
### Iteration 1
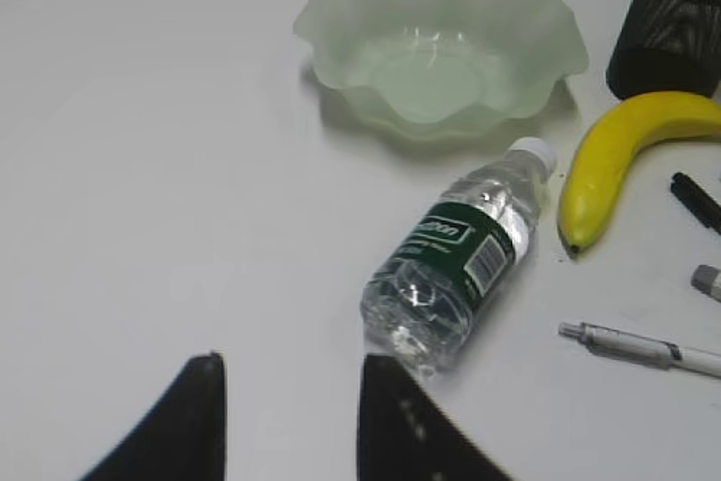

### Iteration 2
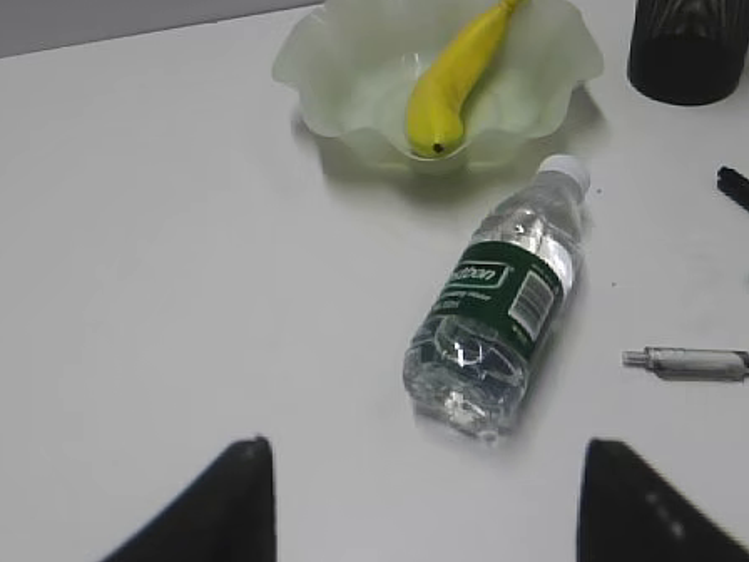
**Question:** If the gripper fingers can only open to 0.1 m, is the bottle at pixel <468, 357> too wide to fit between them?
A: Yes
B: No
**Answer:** B

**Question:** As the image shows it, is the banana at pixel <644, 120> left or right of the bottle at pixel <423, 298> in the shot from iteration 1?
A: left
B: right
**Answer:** B

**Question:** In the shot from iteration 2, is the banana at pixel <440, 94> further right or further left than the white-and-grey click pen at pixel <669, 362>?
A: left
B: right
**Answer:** A

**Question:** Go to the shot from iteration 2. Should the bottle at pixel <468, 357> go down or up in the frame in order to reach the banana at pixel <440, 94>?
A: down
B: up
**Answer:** B

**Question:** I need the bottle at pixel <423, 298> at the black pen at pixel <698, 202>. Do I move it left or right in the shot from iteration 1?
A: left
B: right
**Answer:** B

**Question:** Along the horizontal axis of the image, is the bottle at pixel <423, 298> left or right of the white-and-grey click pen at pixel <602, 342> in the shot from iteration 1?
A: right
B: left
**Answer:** B

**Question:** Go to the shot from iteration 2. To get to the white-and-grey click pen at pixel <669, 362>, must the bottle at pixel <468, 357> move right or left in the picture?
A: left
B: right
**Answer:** B

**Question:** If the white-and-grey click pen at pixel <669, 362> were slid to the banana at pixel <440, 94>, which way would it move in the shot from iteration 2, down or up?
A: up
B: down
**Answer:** A

